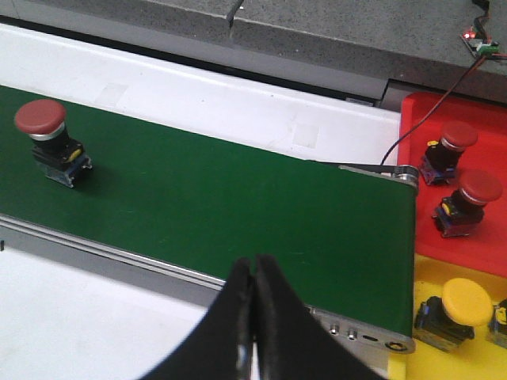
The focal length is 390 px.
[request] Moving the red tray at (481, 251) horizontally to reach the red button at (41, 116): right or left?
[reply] left
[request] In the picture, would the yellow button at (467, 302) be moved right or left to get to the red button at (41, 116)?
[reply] left
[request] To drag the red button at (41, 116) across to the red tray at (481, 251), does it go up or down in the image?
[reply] down
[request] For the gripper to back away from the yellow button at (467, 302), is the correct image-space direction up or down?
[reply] up
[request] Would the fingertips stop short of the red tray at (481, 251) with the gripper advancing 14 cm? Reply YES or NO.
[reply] YES
